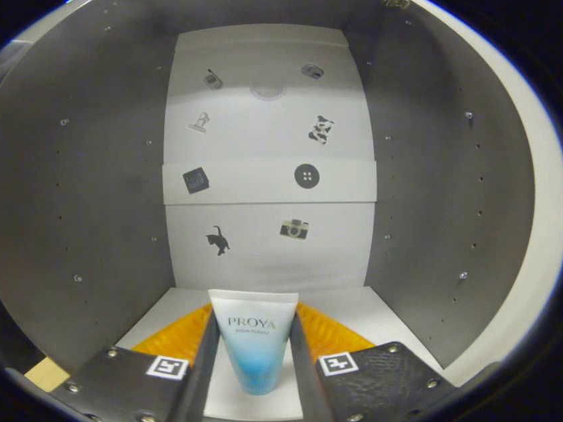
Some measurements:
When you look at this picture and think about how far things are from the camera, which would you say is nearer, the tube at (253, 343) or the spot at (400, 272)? The tube at (253, 343)
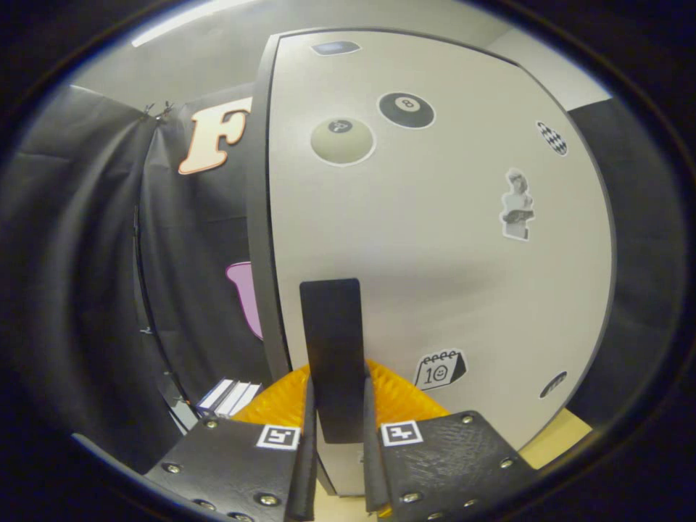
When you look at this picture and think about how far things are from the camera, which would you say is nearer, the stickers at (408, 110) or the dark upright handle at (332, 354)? The dark upright handle
